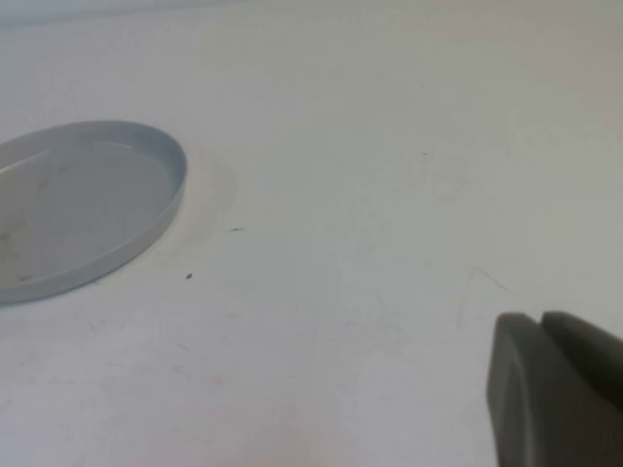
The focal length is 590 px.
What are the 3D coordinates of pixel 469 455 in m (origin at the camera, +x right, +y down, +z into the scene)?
(0.064, 0.090, 0.244)

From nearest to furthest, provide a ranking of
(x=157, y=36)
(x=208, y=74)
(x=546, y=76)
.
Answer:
(x=546, y=76) → (x=208, y=74) → (x=157, y=36)

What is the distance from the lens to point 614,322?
0.292 meters

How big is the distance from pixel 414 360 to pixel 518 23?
43.3 cm

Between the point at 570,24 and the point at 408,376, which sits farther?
the point at 570,24

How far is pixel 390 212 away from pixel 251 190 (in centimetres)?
9.6

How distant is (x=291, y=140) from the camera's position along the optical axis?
0.448 m

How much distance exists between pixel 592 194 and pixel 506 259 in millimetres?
85

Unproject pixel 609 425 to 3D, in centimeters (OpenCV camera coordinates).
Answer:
(3.9, 2.5, 7.8)

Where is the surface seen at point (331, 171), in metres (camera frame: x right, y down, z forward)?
(0.014, -0.043, 0.410)

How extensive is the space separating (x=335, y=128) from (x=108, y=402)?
26.6cm

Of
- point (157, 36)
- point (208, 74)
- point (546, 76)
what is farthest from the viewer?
point (157, 36)

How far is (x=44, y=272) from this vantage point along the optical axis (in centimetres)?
34.8

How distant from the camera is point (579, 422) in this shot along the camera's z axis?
0.256 feet

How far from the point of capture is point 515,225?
0.353 metres

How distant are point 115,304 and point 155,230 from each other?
55mm

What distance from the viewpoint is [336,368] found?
0.922 ft

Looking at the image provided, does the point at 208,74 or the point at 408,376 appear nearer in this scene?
the point at 408,376

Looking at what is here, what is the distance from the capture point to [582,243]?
33.7cm

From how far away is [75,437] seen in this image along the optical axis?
26.1 cm

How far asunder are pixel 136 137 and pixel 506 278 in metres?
0.286

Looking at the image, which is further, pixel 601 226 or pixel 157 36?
pixel 157 36

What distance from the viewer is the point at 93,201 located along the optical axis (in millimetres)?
400
